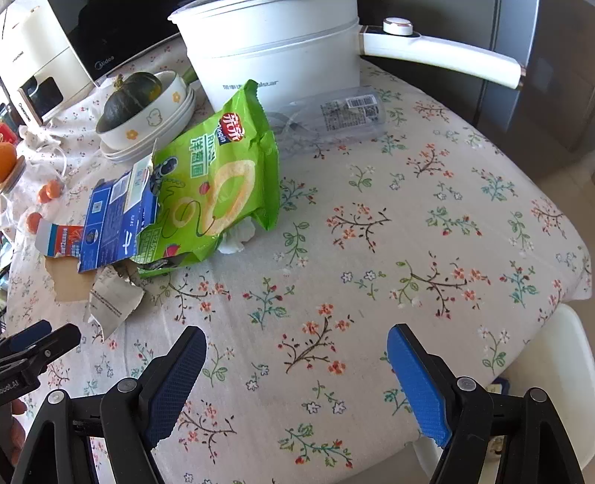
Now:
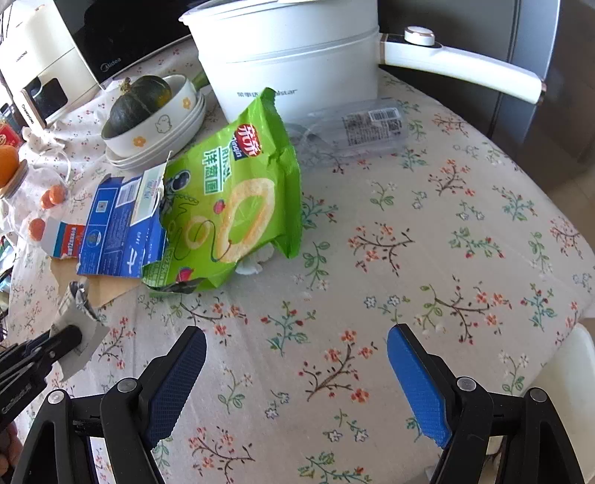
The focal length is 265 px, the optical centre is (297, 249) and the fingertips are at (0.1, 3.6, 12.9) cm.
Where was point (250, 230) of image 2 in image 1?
[233, 206]
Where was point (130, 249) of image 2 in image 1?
[125, 232]
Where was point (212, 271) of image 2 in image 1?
[197, 245]
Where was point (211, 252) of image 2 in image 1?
[196, 228]
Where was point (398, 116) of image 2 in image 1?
[375, 102]
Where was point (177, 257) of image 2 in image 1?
[164, 235]
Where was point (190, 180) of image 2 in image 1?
[177, 165]
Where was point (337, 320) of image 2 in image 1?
[315, 295]
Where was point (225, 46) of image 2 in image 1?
[210, 42]
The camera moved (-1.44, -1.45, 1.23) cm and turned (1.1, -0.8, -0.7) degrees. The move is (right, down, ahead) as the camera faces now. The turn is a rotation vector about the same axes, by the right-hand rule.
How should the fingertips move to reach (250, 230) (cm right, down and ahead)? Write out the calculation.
Match in image 1: (233, 206)
Lens distortion: too large to triangulate
Depth ≈ 18.5 cm
Right of the camera = (x − centre x) × depth ÷ focal length = (250 − 297) × 18.5 ÷ 265 = -3.3 cm
Down from the camera = (y − centre y) × depth ÷ focal length = (230 − 249) × 18.5 ÷ 265 = -1.3 cm
Offset = (right, down, depth) − fingertips = (-3.3, -1.3, 18.5) − (0.1, 3.6, 12.9) = (-3.4, -4.9, 5.6) cm
Would closing now pinch that exact spot? no
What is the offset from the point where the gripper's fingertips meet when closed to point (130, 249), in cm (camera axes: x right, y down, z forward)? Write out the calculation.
Match in image 1: (125, 232)
Lens distortion: too large to triangulate
Depth ≈ 22.5 cm
Right of the camera ≈ -16.5 cm
Down from the camera ≈ 0.0 cm
Offset = (right, down, depth) − fingertips = (-16.5, 0.0, 22.5) − (0.1, 3.6, 12.9) = (-16.6, -3.6, 9.6) cm
Would closing now pinch that exact spot? no
